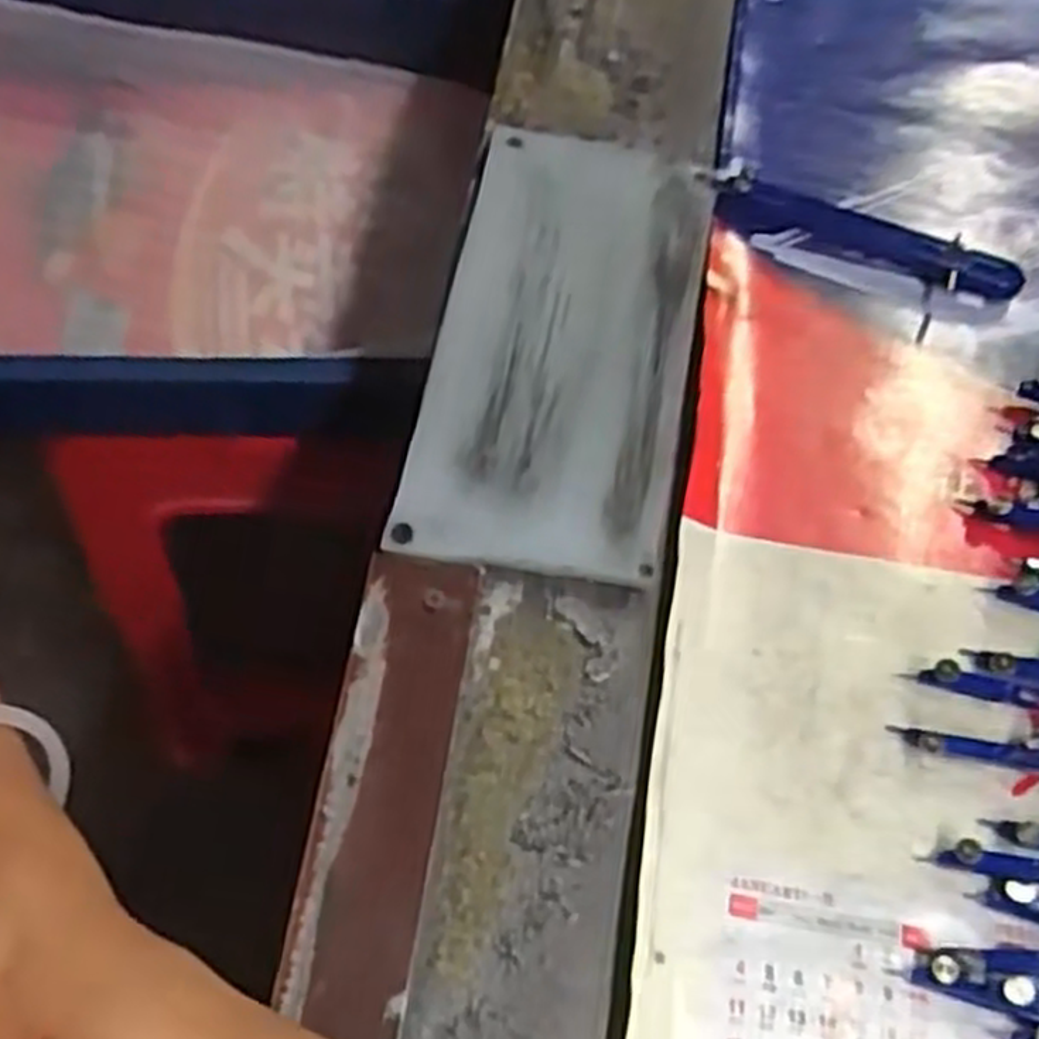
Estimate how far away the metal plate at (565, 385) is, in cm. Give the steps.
Edges: (588, 141), (518, 572)
True size ≈ 16.3 cm
Size in pixels = √((588 - 518)² + (572 - 141)²) = 437 px
Focal length ≈ 1060 px
Distance from the camera = focal length × true size / size in pixels = 1060 × 16.3 / 437 = 39.5 cm
